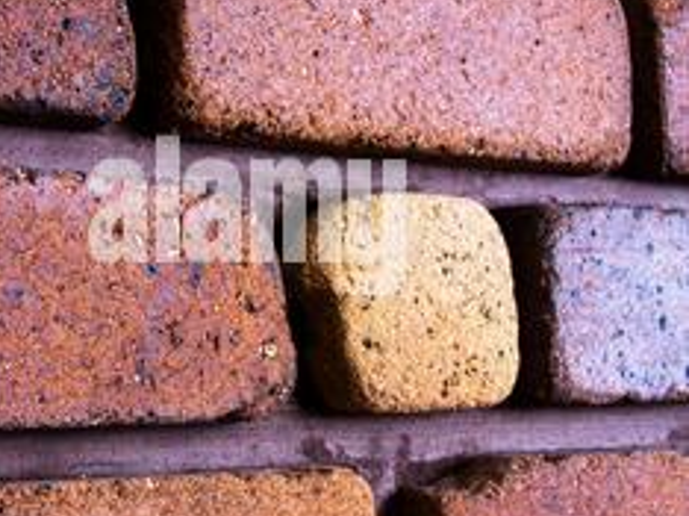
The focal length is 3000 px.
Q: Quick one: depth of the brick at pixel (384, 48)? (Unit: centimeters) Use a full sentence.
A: The distance between the camera and the brick at pixel (384, 48) comes out to 108.8 centimetres.
